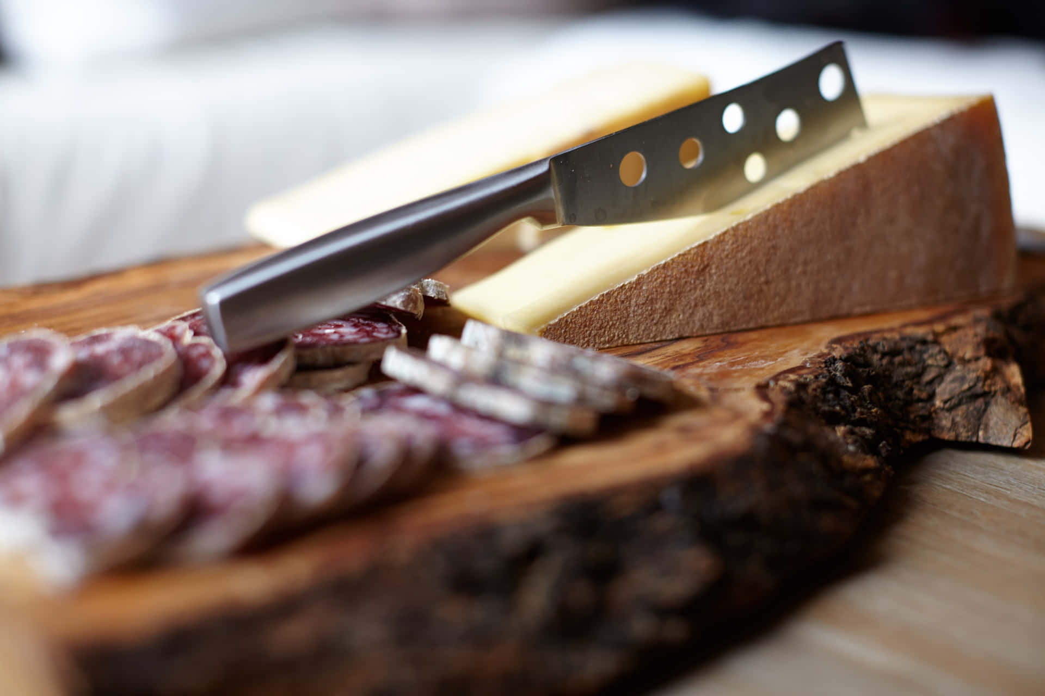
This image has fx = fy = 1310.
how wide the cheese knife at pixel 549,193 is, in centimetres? 3.3 centimetres
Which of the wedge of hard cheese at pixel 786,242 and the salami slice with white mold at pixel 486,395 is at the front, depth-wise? the salami slice with white mold
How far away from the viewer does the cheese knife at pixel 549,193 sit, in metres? 0.381 metres
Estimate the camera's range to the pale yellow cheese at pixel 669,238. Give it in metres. 0.418 metres
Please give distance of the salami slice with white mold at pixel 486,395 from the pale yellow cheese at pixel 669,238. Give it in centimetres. 13.2 centimetres
